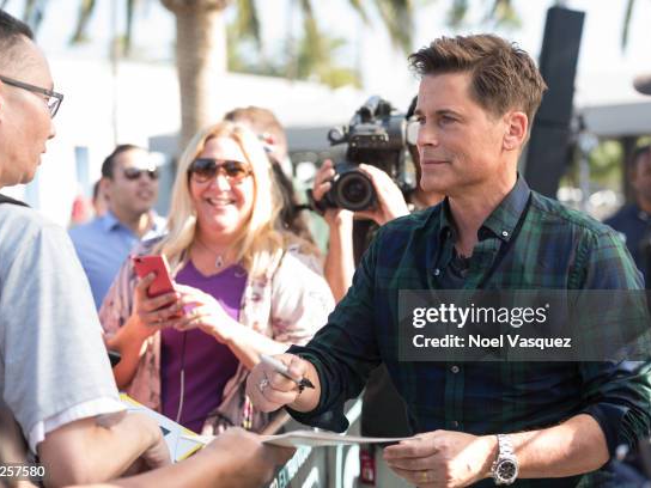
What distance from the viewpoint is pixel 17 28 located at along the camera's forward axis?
2.18 meters

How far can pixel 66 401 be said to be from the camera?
1.76m

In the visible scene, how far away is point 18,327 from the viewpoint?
1.77 m

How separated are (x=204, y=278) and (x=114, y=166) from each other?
9.14 feet

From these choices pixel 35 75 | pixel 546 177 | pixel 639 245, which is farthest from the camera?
pixel 639 245

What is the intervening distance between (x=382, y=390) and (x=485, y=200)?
119cm

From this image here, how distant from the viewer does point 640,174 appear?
7111mm

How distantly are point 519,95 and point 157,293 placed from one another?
146 cm

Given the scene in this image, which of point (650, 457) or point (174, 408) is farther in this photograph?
point (174, 408)

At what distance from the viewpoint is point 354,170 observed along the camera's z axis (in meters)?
3.80

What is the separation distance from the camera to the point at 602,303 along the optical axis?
2317 mm

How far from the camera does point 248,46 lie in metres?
56.3

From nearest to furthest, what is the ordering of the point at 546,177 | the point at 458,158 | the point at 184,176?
the point at 458,158 < the point at 184,176 < the point at 546,177

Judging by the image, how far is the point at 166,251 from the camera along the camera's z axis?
380 cm

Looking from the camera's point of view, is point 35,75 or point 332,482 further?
point 332,482

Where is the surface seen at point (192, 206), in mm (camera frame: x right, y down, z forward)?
(-549, -155, 3889)

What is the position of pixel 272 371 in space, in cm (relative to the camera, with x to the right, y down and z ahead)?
(-13, 32, 239)

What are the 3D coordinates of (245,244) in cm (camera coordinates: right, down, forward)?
(-31, 0, 373)

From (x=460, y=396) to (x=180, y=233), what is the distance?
5.79 feet

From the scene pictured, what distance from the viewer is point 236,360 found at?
3520mm

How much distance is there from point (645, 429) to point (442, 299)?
1.95ft

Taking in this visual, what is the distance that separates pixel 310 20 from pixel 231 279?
360 inches

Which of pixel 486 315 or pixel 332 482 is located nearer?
pixel 486 315
